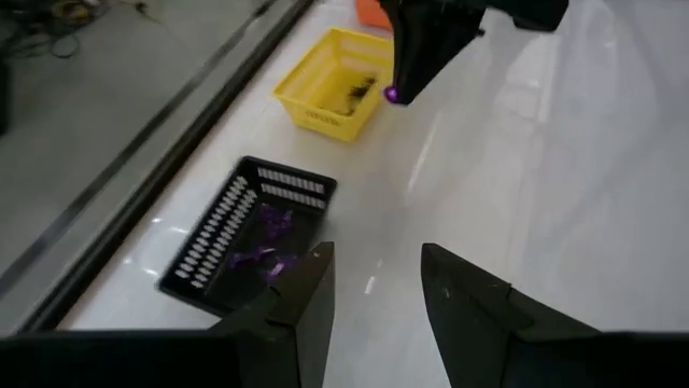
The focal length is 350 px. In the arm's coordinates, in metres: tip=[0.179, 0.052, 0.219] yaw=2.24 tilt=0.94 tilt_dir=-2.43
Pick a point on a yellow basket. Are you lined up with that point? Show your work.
Yellow basket: at (348, 60)
Going straight down, the gripper lands at: (377, 369)
Offset right in the image ≈ -0.024 m
Offset up in the image ≈ 0.397 m
Image right, in the arm's axes = (cos(yaw), sin(yaw)) = (cos(2.24), sin(2.24)) = (-0.620, 0.784)
Image up, in the arm's axes = (-sin(yaw), cos(yaw)) = (-0.784, -0.620)
Move = offset right × image right + offset up × image up = -0.024 × (-0.620, 0.784) + 0.397 × (-0.784, -0.620) = (-0.296, -0.265) m
Target = tip + move = (0.179, 0.052) + (-0.296, -0.265) = (-0.117, -0.213) m
Distance to move = √((-0.296)² + (-0.265)²) = 0.397 m
Lined up (within 0.02 m)? 0.397 ≥ 0.02, so no
